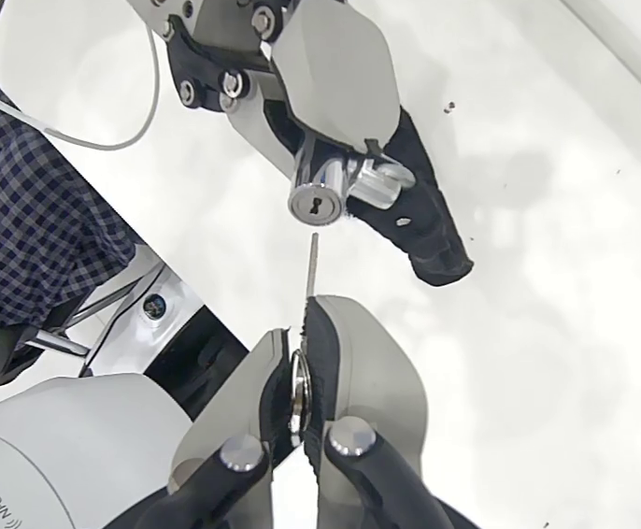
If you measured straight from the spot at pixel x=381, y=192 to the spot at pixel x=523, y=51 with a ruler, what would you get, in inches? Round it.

11in

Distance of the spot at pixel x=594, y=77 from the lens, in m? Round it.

0.34m

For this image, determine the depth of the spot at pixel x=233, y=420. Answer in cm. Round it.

9cm

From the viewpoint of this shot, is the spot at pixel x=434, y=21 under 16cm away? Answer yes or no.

no

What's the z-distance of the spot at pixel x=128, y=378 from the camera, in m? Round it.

0.48m

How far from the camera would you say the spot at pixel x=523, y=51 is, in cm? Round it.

36cm

